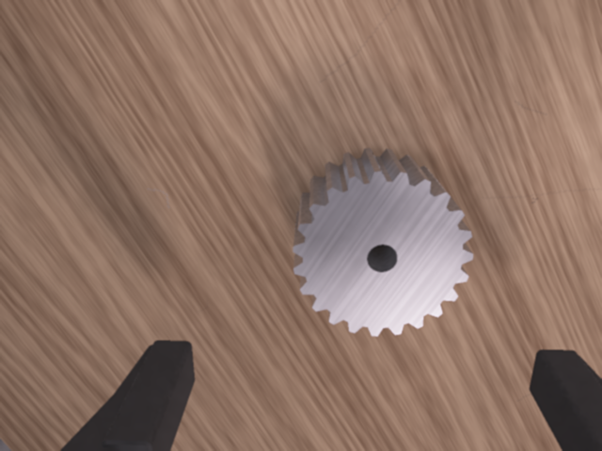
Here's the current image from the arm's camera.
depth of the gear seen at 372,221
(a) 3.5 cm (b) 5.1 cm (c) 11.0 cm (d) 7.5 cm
c

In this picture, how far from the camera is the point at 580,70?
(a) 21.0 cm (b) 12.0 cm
b

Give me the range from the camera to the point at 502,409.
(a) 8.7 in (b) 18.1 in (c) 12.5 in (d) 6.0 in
d

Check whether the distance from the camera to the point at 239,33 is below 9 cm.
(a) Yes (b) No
b

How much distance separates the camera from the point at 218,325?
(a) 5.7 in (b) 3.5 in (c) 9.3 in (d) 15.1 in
a

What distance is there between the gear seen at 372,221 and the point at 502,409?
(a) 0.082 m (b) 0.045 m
a

